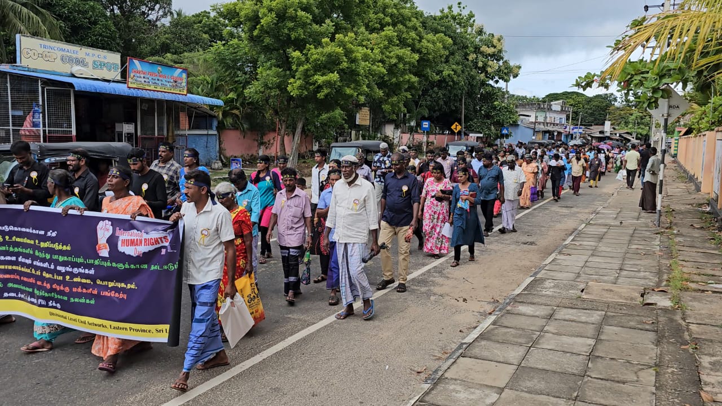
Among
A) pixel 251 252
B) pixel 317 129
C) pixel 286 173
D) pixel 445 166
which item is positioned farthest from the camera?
pixel 317 129

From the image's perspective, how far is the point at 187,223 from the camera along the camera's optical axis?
468 centimetres

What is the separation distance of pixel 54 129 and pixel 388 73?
18143mm

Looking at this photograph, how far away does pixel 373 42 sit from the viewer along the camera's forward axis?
2920 cm

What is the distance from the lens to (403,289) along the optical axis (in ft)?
24.8

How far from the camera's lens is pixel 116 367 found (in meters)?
4.80

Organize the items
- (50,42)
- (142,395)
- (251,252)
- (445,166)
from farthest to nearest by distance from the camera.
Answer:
(50,42) > (445,166) > (251,252) > (142,395)

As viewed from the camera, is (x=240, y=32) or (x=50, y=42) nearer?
(x=50, y=42)

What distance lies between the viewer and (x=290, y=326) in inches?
239

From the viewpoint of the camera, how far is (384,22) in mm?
32375

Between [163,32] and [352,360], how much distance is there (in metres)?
37.3

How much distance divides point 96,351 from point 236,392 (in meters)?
1.51

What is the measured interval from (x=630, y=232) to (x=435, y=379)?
31.3ft

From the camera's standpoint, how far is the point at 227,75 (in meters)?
26.7

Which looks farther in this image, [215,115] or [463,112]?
[463,112]

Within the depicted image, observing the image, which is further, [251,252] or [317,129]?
[317,129]

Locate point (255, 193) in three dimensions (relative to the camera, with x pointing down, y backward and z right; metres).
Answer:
(-0.13, -7.78, -1.47)

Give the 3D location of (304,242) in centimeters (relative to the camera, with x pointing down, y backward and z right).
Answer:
(51, -722, -72)

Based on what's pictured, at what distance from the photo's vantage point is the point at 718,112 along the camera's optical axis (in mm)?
15617

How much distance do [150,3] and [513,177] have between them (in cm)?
3215

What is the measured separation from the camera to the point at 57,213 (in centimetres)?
515

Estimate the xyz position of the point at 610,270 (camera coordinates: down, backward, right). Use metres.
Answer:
(1.05, -8.62, 3.85)

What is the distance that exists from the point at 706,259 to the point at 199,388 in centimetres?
834
